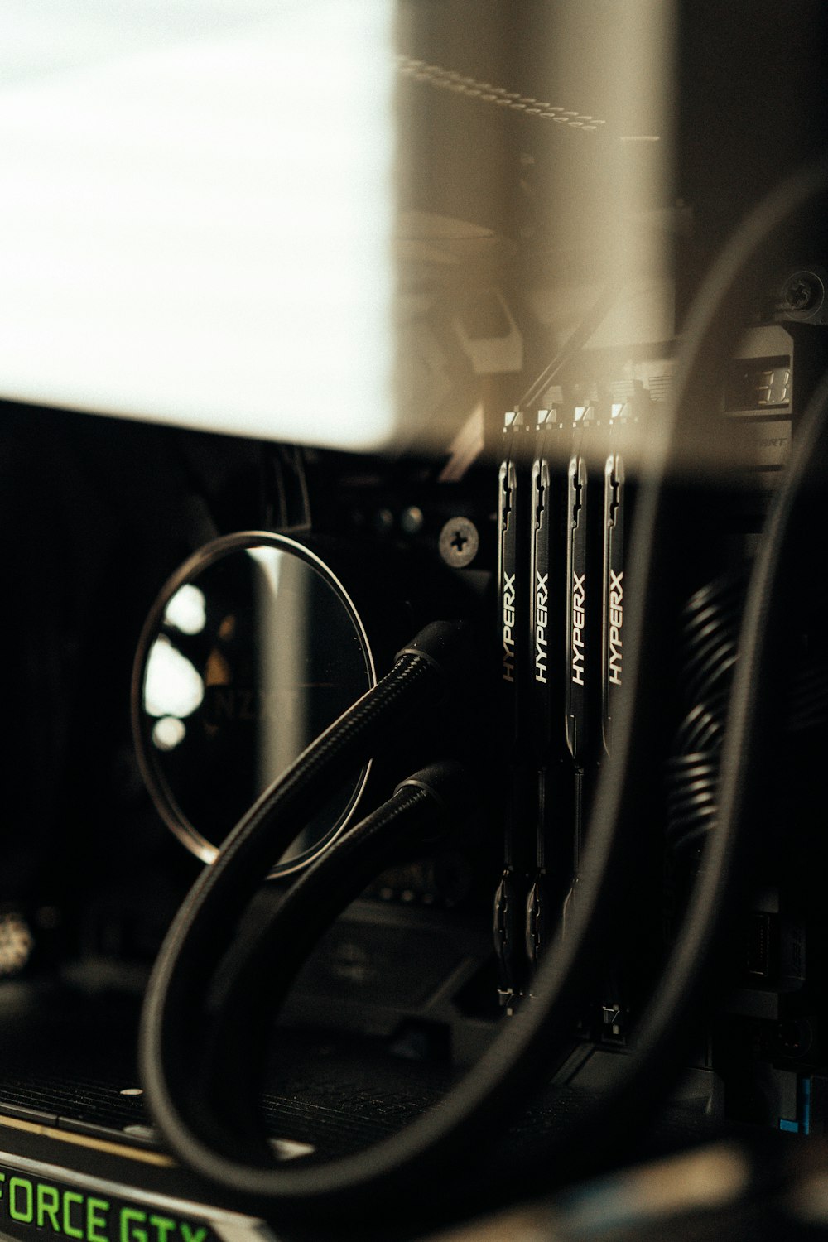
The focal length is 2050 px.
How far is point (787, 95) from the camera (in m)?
0.45
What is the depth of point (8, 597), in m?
0.60
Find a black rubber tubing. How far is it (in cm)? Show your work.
Pixel: (303, 933)
Endpoints: (203, 1119), (445, 762)
Apparent span = √((445 − 203)² + (1119 − 762)²) = 431 px
Actual span ≈ 9.0 cm
Distance from the camera = focal length × actual span ÷ apparent span = 2050 × 9.0 ÷ 431 = 42.8 cm
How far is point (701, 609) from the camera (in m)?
0.42
